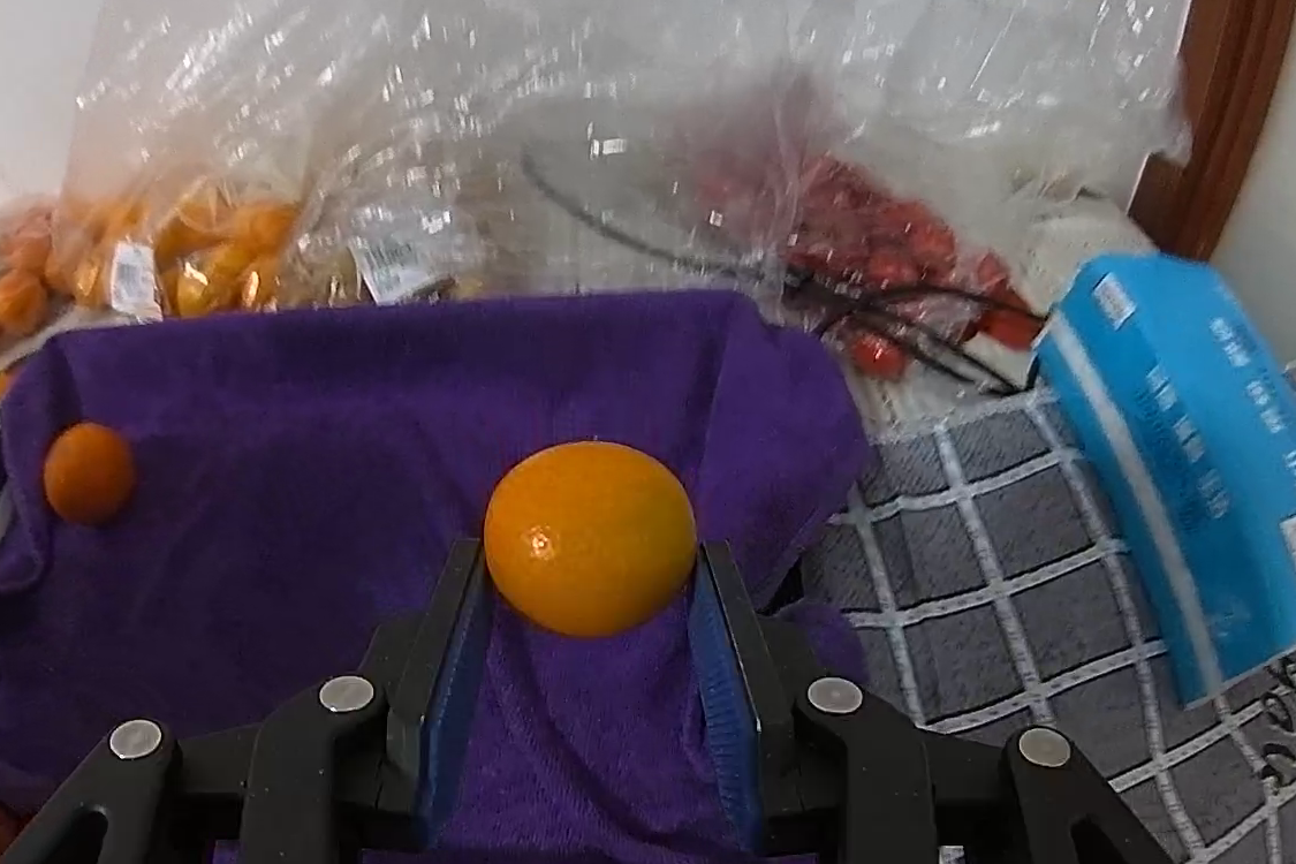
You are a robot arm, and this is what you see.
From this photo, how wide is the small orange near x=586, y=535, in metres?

Around 0.033m, I'd say.

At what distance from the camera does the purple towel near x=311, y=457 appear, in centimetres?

Looks like 25.5cm.

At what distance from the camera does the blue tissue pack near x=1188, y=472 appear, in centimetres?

Depth: 16.0cm.

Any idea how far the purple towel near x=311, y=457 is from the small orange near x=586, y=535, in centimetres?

Roughly 18.6cm in a straight line.

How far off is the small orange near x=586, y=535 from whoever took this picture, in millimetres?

The depth is 102mm.

